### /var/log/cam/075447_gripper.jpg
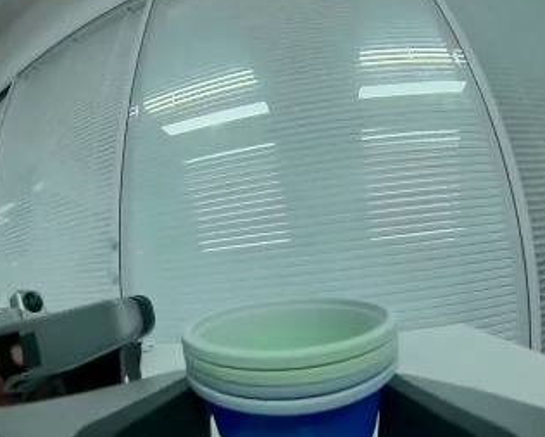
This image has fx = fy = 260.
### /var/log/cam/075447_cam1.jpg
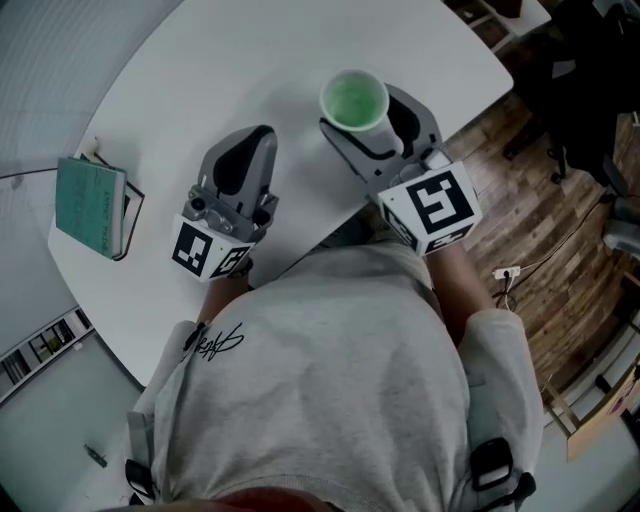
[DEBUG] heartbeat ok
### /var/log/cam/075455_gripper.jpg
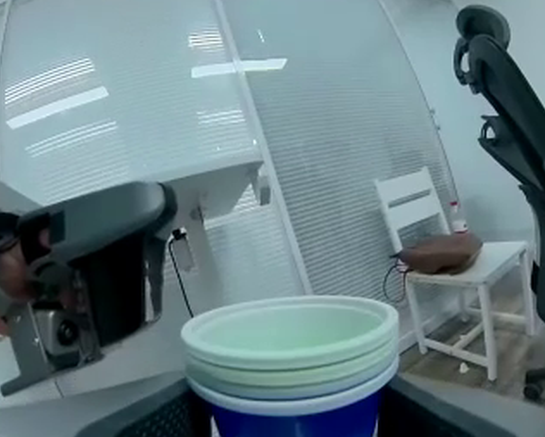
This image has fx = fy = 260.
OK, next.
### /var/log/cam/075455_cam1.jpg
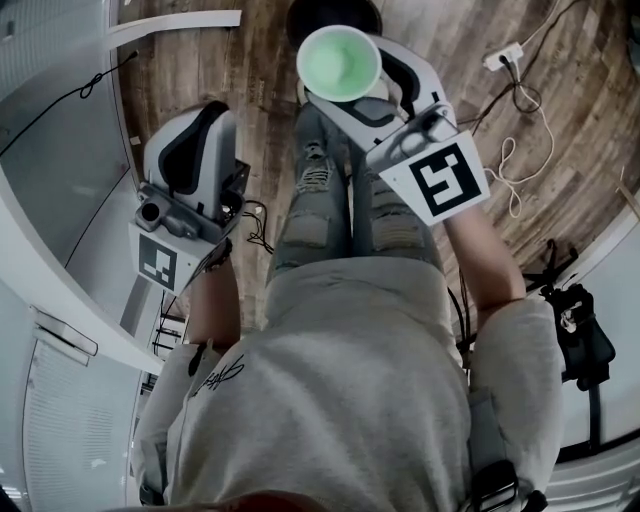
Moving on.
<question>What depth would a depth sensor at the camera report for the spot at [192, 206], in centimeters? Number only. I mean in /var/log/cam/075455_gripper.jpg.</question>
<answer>57.8</answer>
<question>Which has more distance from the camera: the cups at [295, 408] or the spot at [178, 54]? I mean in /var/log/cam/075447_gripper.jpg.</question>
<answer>spot at [178, 54]</answer>
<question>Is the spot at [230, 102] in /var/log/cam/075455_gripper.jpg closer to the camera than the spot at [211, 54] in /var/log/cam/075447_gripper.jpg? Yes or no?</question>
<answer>No.</answer>
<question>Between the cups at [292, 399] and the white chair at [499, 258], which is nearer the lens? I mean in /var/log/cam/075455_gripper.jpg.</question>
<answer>cups</answer>
